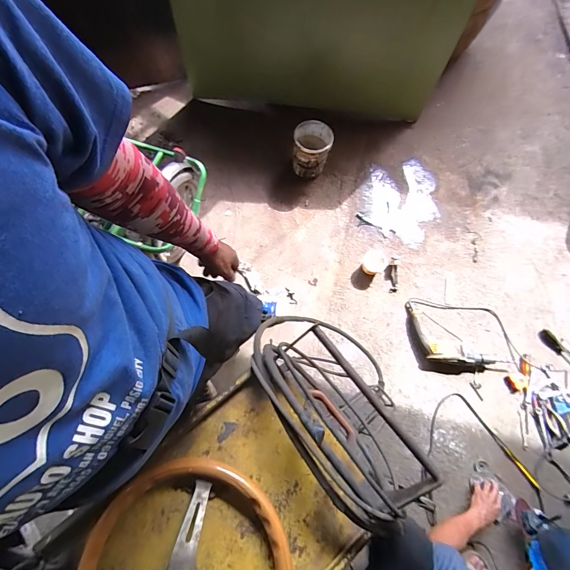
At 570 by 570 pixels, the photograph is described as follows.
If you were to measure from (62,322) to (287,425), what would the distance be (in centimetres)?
49.9

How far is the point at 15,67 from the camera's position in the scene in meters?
0.154

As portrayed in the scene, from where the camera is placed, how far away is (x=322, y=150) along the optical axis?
1390mm

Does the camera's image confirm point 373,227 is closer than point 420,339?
No

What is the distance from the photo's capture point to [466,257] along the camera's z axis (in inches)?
58.59

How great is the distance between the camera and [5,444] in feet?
0.658

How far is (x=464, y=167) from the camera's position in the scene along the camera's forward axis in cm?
162.1

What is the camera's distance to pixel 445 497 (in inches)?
48.36

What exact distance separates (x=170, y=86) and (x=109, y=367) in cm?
197.1

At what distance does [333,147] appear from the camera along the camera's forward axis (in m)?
1.595

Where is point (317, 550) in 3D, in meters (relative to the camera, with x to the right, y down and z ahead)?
(0.062, 0.496, 0.620)

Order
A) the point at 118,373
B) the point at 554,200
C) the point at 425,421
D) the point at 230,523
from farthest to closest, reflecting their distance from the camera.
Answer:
the point at 554,200 → the point at 425,421 → the point at 230,523 → the point at 118,373

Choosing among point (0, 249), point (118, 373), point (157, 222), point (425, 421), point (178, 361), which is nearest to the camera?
point (0, 249)

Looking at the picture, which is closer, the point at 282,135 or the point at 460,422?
the point at 460,422

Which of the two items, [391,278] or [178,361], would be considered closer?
[178,361]

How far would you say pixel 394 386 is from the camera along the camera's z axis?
1319 mm

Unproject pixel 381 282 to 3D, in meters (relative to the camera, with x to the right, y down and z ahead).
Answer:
(0.434, -0.017, 1.434)

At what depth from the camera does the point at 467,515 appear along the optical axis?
1.070m

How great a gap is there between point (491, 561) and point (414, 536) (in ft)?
1.857

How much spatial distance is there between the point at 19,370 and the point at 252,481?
1.901 feet

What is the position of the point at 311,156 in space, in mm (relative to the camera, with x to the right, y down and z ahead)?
(121, -586, 1410)

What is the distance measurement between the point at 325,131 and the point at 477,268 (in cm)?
93.8

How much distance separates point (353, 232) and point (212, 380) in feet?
2.994
